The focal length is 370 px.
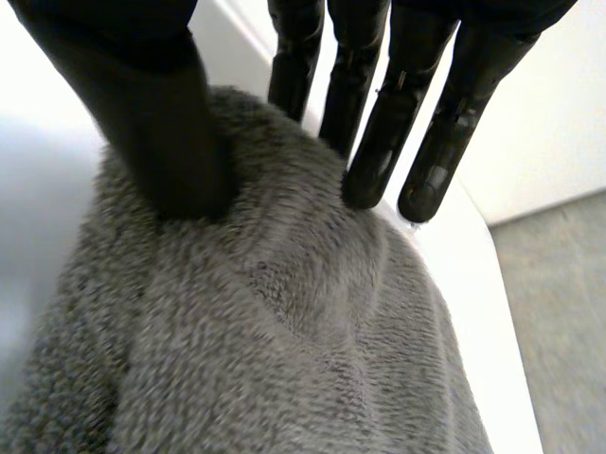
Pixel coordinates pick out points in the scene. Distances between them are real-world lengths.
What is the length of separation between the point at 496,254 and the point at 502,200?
4.38 inches

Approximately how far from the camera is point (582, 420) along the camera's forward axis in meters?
0.522

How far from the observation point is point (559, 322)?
0.616 metres

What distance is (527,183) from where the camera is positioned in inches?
27.77

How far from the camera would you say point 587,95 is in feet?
1.868

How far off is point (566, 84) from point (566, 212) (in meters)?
0.277

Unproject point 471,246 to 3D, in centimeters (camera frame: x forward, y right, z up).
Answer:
(63.4, 29.2, -3.8)

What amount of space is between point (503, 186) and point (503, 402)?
40.3cm

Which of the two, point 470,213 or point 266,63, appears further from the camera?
point 470,213

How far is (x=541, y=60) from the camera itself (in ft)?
1.775

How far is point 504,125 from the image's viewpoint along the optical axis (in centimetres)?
62.4

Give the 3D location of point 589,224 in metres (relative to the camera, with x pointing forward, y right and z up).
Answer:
(0.683, 0.536, -0.001)

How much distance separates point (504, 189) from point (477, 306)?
28.3 centimetres

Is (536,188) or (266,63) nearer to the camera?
(266,63)

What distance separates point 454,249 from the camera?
1.876 feet

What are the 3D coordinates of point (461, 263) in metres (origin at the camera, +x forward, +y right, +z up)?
(0.572, 0.249, -0.061)

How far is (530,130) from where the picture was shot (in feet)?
2.053

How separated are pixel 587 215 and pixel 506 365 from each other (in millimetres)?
358

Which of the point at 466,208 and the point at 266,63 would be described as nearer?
the point at 266,63

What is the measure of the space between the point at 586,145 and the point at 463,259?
1.007 feet

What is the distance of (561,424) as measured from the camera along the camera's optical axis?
534mm
